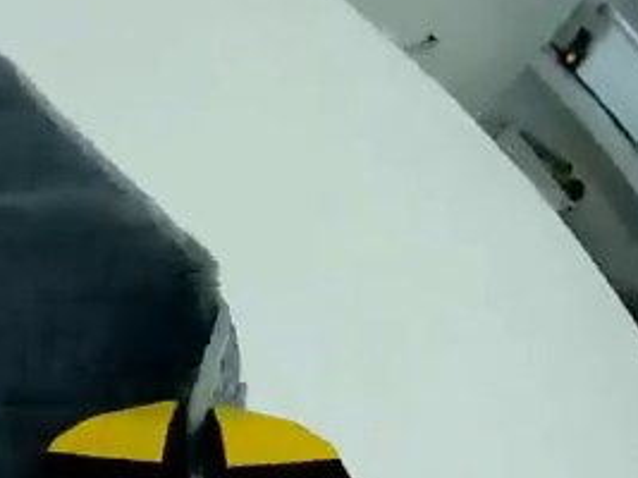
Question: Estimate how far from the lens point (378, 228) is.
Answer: About 0.347 metres

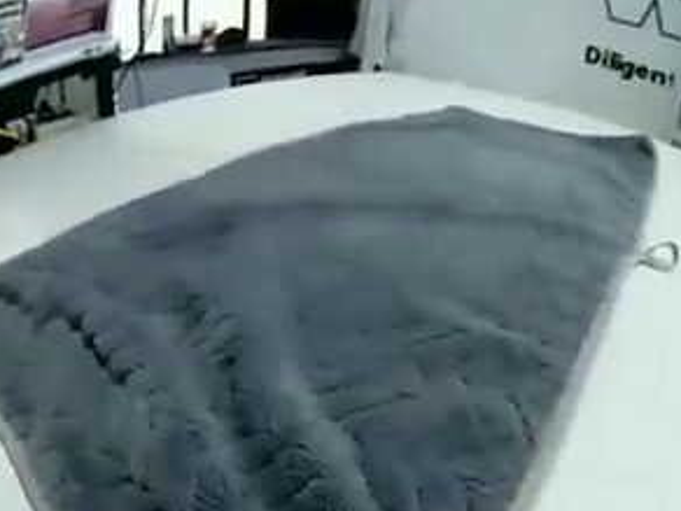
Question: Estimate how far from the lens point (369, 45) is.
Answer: About 2.600 metres

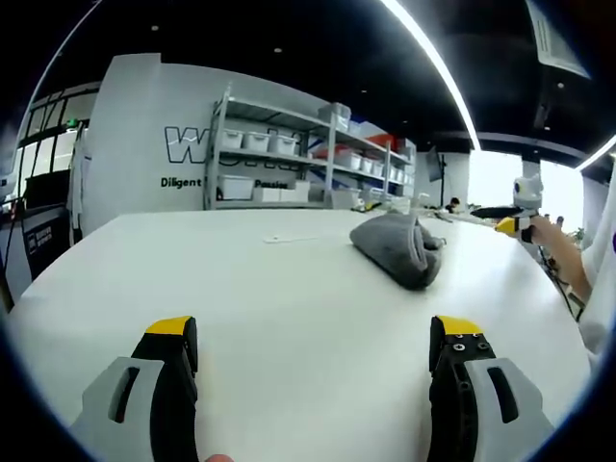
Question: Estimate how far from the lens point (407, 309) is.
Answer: About 0.185 metres

